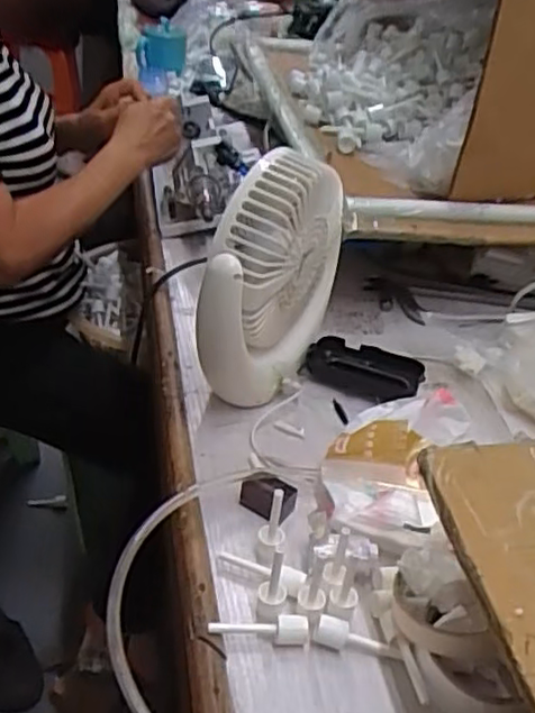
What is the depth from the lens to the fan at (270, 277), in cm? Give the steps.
Edges: (304, 155), (231, 406)
Real span across the view ≈ 23.0 cm
Apparent span = √((304 - 231)² + (406 - 155)²) = 261 px
Focal length ≈ 740 px
Depth = focal length × real span / apparent span = 740 × 23.0 / 261 = 65.2 cm
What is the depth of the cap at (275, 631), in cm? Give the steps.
Edges: (207, 626), (309, 631)
Real span across the view ≈ 6.7 cm
Apparent span = √((309 - 207)² + (631 - 626)²) = 102 px
Depth = focal length × real span / apparent span = 740 × 6.7 / 102 = 48.6 cm
